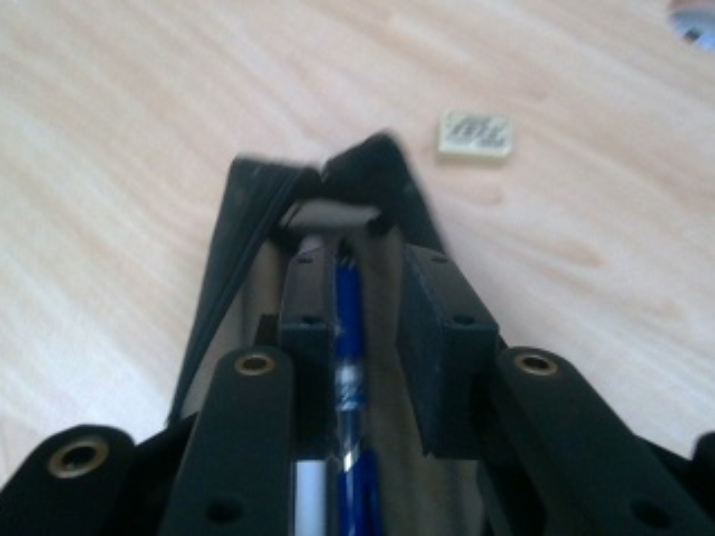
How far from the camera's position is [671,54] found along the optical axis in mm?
265

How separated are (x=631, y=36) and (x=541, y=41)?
46 millimetres

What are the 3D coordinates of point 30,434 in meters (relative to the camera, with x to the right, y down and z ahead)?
(-0.138, 0.071, 0.194)

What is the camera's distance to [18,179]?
0.242 metres

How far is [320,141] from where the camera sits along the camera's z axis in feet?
0.812

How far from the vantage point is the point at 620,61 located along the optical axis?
10.40 inches

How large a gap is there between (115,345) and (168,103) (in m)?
0.135

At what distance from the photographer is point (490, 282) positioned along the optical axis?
21.8 centimetres

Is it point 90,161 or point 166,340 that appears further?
point 90,161

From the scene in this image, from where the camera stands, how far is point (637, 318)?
0.693 ft

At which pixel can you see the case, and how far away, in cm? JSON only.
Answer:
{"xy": [231, 255], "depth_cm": 14.9}

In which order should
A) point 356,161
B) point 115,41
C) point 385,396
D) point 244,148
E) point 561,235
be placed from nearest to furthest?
1. point 356,161
2. point 385,396
3. point 561,235
4. point 244,148
5. point 115,41

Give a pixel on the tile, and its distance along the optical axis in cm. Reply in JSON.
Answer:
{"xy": [477, 132], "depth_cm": 23.3}

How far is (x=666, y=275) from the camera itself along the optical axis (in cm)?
21.8

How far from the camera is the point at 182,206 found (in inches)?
9.22

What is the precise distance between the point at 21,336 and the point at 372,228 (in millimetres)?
169

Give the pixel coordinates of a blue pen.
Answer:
(349, 336)

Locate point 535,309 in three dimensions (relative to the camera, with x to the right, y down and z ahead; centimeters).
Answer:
(7.5, 1.8, 21.3)

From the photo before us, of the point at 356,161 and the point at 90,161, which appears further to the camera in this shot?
the point at 90,161

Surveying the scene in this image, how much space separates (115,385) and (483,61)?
24.5cm
